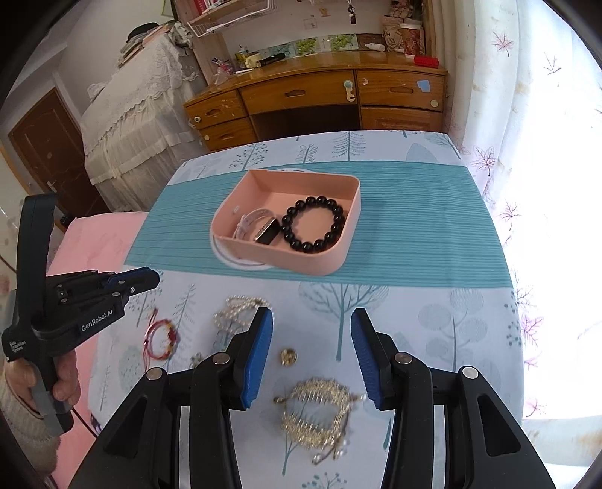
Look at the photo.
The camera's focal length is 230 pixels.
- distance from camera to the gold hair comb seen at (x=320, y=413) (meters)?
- It's 0.188 m away.
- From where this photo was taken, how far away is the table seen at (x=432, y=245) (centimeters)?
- 25.9 cm or so.
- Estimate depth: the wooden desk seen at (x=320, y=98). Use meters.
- Depth: 0.762 m.
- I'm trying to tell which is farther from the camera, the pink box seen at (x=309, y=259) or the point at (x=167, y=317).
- The point at (x=167, y=317) is further away.
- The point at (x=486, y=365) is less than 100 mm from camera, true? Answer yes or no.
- no
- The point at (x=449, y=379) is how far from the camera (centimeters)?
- The camera is 6.6 cm from the point at (x=449, y=379).
